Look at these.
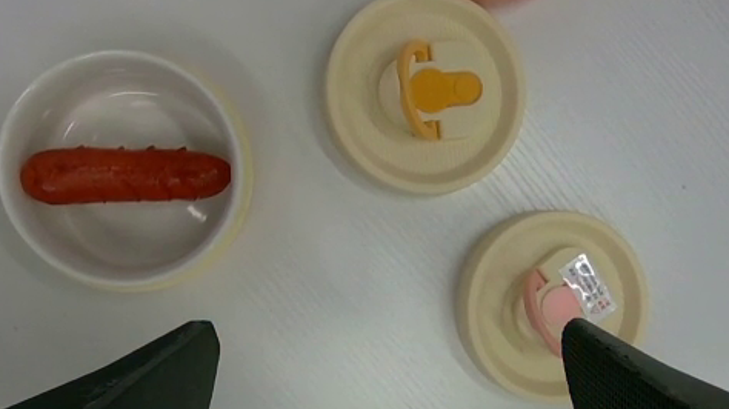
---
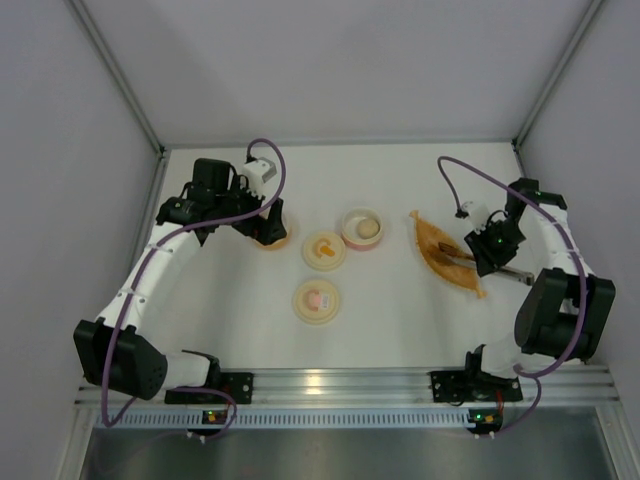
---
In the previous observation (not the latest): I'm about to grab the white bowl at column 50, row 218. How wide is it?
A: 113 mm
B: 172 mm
A

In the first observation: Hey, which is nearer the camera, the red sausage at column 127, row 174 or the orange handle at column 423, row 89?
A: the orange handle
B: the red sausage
B

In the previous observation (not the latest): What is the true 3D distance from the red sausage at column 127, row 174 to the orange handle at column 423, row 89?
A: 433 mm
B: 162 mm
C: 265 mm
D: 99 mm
B

